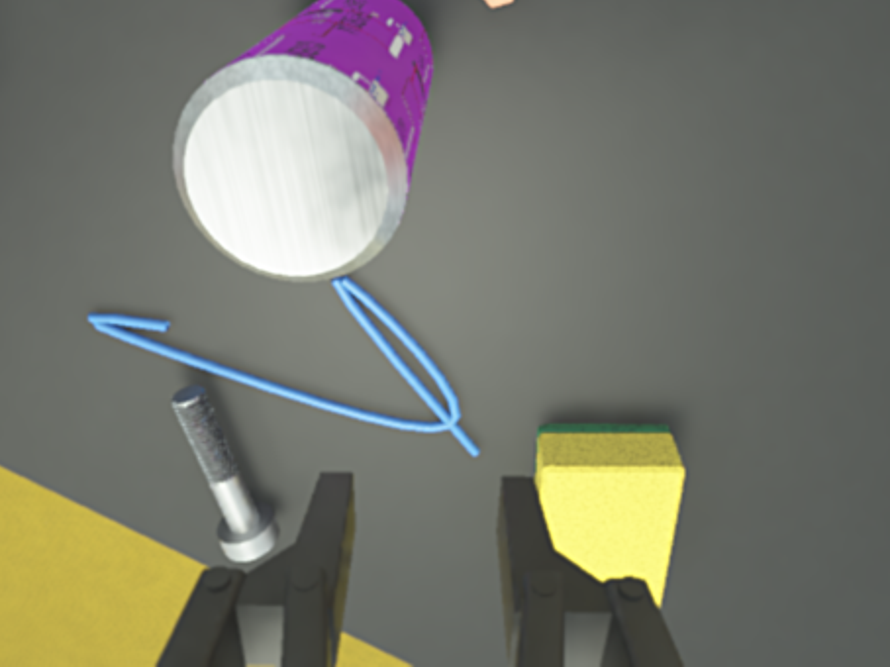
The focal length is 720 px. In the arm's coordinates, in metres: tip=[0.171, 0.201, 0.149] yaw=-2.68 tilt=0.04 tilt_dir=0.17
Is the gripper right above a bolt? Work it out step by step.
Bolt: pixel (244, 518)
Where the gripper would land: (448, 204)
Offset right in the picture ≈ -0.100 m
Offset up in the picture ≈ -0.167 m
Picture right, in the arm's axes = (cos(yaw), sin(yaw)) = (cos(-2.68), sin(-2.68)) = (-0.895, -0.445)
Picture up, in the arm's axes = (-sin(yaw), cos(yaw)) = (0.445, -0.895)
Move = offset right * picture right + offset up * picture up = -0.100 * (-0.895, -0.445) + (-0.167) * (0.445, -0.895) = (0.015, 0.194) m
Goal = tip + move = (0.171, 0.201) + (0.015, 0.194) = (0.186, 0.395) m
Length of the move = sqrt(0.015^2 + 0.194^2) = 0.195 m
Lined up (within 0.02 m)? 0.195 >= 0.02, so no
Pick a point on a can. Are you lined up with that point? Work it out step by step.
Can: pixel (310, 138)
Where the gripper would land: (448, 204)
Offset right in the picture ≈ -0.027 m
Offset up in the picture ≈ 0.067 m
Picture right, in the arm's axes = (cos(yaw), sin(yaw)) = (cos(-2.68), sin(-2.68)) = (-0.895, -0.445)
Picture up, in the arm's axes = (-sin(yaw), cos(yaw)) = (0.445, -0.895)
Move = offset right * picture right + offset up * picture up = -0.027 * (-0.895, -0.445) + 0.067 * (0.445, -0.895) = (0.054, -0.048) m
Goal = tip + move = (0.171, 0.201) + (0.054, -0.048) = (0.225, 0.153) m
Length of the move = sqrt(0.054^2 + (-0.048)^2) = 0.072 m
Lined up (within 0.02 m)? 0.072 >= 0.02, so no
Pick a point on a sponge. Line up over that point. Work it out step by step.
Sponge: pixel (610, 495)
Where the gripper would land: (448, 204)
Offset right in the picture ≈ 0.080 m
Offset up in the picture ≈ -0.128 m
Picture right, in the arm's axes = (cos(yaw), sin(yaw)) = (cos(-2.68), sin(-2.68)) = (-0.895, -0.445)
Picture up, in the arm's axes = (-sin(yaw), cos(yaw)) = (0.445, -0.895)
Move = offset right * picture right + offset up * picture up = 0.080 * (-0.895, -0.445) + (-0.128) * (0.445, -0.895) = (-0.129, 0.079) m
Goal = tip + move = (0.171, 0.201) + (-0.129, 0.079) = (0.042, 0.280) m
Length of the move = sqrt((-0.129)^2 + 0.079^2) = 0.151 m
Lined up already (within 0.02 m)? 0.151 >= 0.02, so no
